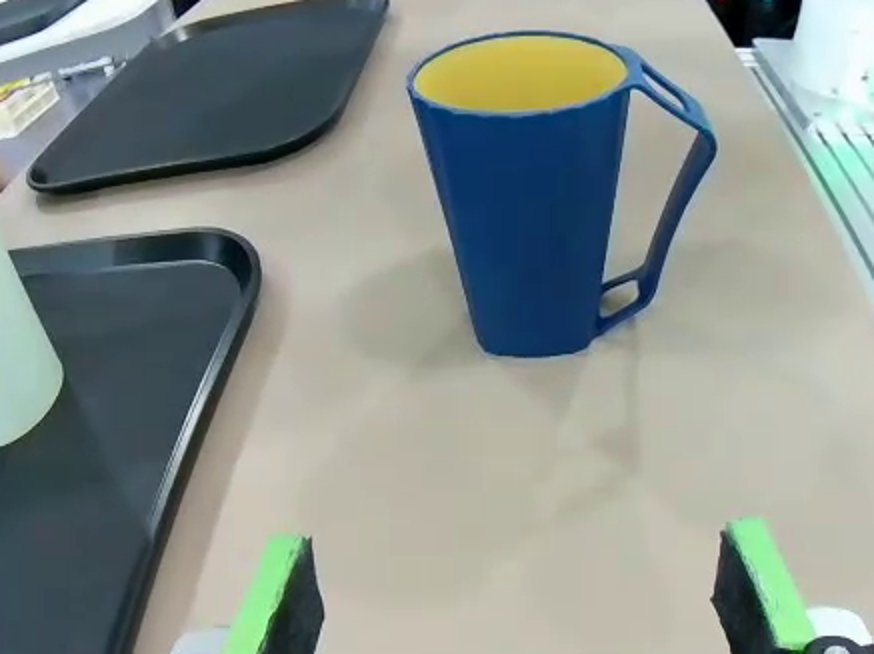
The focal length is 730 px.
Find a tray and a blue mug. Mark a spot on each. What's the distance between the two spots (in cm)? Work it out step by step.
Tray: pixel (19, 551), depth ≈ 23.7 cm
Blue mug: pixel (507, 203), depth ≈ 24.0 cm
Difference in the image plane ≈ 23.7 cm
Depth difference = 24.0 - 23.7 = 0.3 cm
Straight-line distance = √(difference in the image plane² + depth difference²) = √(23.7² + 0.3²) = 23.7 cm
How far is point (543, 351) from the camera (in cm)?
29.8
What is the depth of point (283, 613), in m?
0.112
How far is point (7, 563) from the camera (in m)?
0.233
